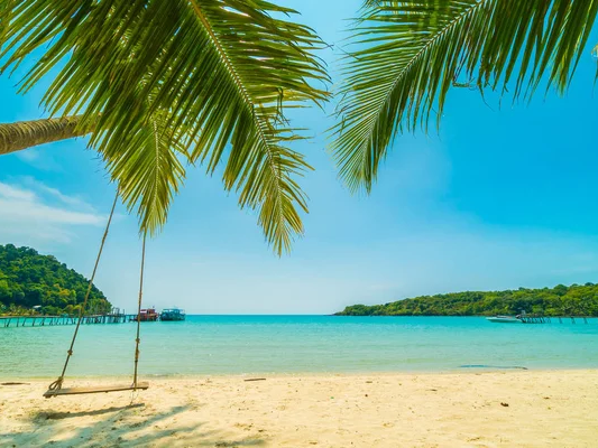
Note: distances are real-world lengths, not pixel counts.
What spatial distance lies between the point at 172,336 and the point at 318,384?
84.4 feet

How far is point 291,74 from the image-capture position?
5.16 feet

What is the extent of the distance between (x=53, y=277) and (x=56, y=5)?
6559cm

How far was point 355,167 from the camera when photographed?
259 cm

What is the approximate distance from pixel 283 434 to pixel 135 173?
3.18 metres

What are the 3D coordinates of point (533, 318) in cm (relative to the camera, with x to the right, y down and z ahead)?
(3826, 1550, 6006)

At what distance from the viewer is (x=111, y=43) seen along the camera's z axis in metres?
1.22

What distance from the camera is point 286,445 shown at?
11.7 ft

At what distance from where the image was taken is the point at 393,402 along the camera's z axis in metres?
5.61

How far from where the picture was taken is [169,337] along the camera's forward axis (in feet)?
92.9

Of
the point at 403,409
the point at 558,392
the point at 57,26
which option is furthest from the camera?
the point at 558,392

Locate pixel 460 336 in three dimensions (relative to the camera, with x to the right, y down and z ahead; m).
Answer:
(12.55, 8.78, 28.41)

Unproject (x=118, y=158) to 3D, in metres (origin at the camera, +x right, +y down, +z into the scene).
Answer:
(-1.18, -0.43, 2.30)

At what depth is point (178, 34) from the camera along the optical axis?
127cm

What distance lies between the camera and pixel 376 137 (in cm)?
222

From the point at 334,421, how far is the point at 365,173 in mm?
3435

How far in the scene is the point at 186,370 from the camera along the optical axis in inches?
447

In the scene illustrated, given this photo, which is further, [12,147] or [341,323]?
[341,323]

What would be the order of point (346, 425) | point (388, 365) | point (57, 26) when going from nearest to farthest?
point (57, 26) < point (346, 425) < point (388, 365)

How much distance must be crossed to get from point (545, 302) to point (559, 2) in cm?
7858

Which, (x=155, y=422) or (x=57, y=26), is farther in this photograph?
(x=155, y=422)

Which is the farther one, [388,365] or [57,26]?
[388,365]

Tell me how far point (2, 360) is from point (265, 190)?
15.9 metres
